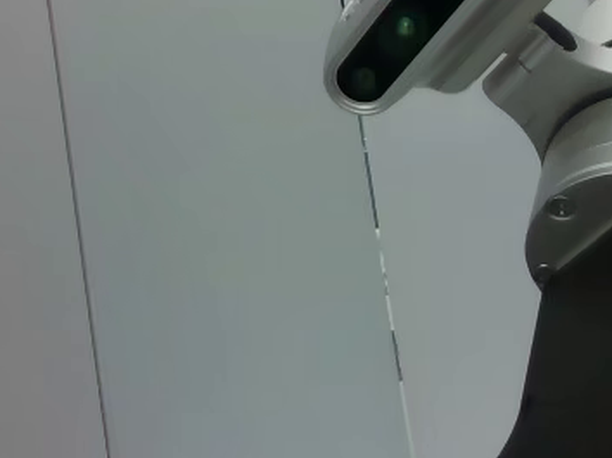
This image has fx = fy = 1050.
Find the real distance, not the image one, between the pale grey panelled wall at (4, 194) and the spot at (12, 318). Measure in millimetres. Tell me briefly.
Roughly 66mm in a straight line.
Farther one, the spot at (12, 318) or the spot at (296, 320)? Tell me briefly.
The farther one is the spot at (296, 320).
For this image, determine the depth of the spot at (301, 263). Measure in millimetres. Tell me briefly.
That's 811mm.
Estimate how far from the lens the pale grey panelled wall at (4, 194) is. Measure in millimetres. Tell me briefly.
Somewhere near 548mm.
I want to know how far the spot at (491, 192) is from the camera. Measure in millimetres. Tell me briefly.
It's roughly 884mm from the lens.
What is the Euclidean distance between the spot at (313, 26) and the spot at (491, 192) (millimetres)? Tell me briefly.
Roughly 200mm.
